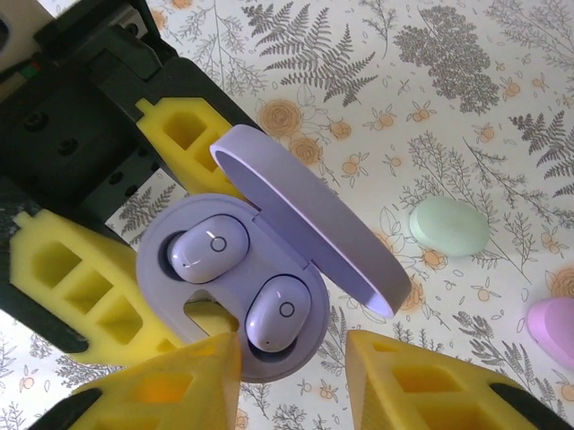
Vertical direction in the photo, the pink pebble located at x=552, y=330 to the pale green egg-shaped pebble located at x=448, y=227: up.
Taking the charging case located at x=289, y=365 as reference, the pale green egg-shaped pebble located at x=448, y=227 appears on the right side in the photo.
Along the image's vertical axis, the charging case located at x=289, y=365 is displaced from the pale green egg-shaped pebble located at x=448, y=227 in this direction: down.
